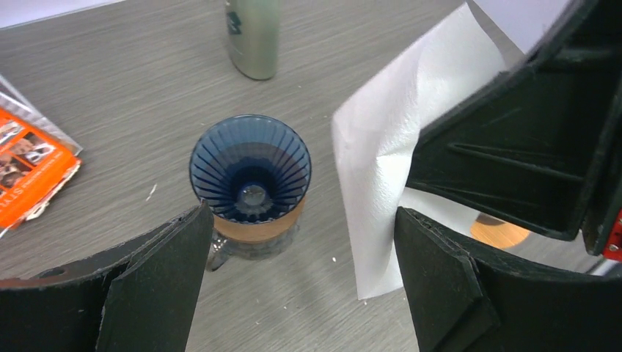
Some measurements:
> Give me the side offset to the orange packet near x=39, y=164, measured from the fingertips. Use a full sentence.
The horizontal offset in the image from the tool tip to the orange packet near x=39, y=164 is 29.8cm left.
> Give me the side offset to the white paper filter near x=452, y=61, measured from the fingertips. Use a full sentence.
The horizontal offset in the image from the tool tip to the white paper filter near x=452, y=61 is 5.9cm right.
> Tell me how much farther the gripper must advance to line up with the orange packet near x=39, y=164. Use a full sentence.
The orange packet near x=39, y=164 lies ahead of the gripper tips, along the gripper axis, by 15.4cm.
> Quick check: fingertips to the white paper filter near x=452, y=61, along the approach axis, how far? Use a full sentence.
In the gripper's forward direction, the gap from the tips to the white paper filter near x=452, y=61 measures 3.3cm.
